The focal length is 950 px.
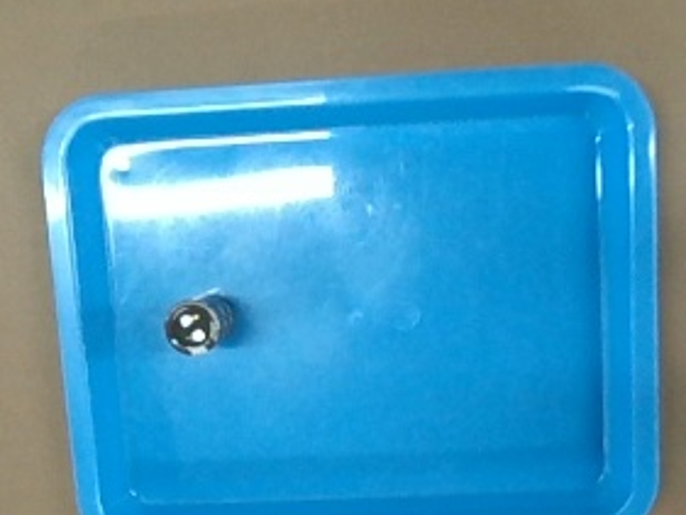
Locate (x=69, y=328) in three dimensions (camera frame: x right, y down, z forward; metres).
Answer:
(-0.154, 0.041, 0.537)

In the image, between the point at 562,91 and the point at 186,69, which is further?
the point at 186,69

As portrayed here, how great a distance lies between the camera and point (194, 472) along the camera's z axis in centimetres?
56.4

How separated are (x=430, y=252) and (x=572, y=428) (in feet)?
0.436

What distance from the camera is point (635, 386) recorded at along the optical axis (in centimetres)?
51.7

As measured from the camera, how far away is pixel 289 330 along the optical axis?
55.5cm

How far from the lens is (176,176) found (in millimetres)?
555

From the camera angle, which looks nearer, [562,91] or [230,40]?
[562,91]

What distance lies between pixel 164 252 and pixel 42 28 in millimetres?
143

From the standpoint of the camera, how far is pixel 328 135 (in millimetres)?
548

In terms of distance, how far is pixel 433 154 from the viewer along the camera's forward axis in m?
0.543

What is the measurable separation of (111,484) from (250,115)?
22.7 centimetres

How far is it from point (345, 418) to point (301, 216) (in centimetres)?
12.1

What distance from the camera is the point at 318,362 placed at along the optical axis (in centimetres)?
55.5

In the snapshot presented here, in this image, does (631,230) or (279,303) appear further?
(279,303)

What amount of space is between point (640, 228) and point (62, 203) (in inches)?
12.47

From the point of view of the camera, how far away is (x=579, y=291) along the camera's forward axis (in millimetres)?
542

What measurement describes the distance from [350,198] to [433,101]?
74mm

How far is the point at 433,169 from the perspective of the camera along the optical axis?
1.785 ft

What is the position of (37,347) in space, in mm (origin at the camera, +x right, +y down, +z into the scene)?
(-182, 55, 568)

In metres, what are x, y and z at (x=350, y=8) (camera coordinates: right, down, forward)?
(0.005, -0.137, 0.544)
